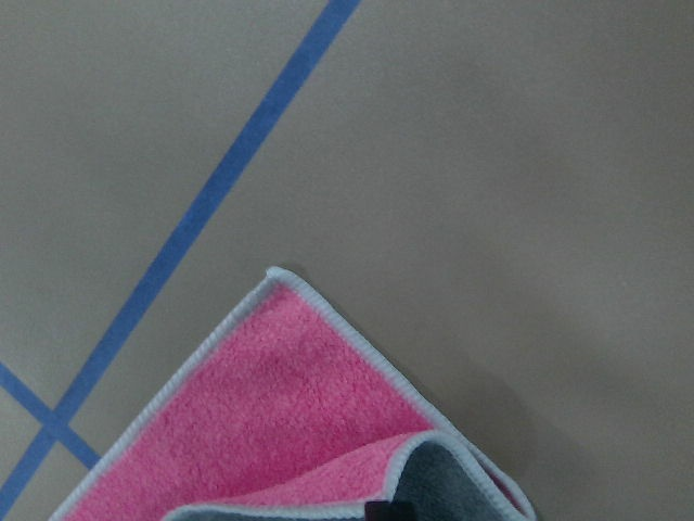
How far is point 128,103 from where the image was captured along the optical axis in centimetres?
21.6

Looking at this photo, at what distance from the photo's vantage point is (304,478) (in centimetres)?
19.1

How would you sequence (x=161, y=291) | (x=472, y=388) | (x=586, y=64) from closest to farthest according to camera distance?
(x=586, y=64)
(x=472, y=388)
(x=161, y=291)

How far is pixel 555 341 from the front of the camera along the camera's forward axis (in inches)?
7.53

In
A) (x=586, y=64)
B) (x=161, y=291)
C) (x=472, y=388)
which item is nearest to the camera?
(x=586, y=64)

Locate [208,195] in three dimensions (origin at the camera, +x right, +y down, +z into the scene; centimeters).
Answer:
(-5.9, -2.7, 21.3)

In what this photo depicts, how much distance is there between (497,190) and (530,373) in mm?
72

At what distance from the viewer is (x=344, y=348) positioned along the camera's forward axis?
208 mm

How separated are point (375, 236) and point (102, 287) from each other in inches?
5.08

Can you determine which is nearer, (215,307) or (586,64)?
(586,64)

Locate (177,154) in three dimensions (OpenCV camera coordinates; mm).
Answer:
(-73, -45, 214)

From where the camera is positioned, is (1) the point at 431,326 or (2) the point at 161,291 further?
(2) the point at 161,291

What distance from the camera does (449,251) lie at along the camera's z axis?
0.642 feet

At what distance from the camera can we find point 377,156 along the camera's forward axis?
7.75 inches

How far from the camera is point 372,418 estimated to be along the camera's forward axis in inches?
8.18

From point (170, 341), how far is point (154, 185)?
70mm

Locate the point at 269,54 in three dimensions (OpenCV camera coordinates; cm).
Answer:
(-3.1, -8.2, 20.1)

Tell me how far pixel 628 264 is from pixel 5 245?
0.272 meters

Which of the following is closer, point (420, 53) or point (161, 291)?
point (420, 53)

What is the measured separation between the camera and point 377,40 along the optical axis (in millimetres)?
191

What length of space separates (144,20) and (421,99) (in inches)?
4.79

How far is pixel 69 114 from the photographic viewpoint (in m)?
0.223
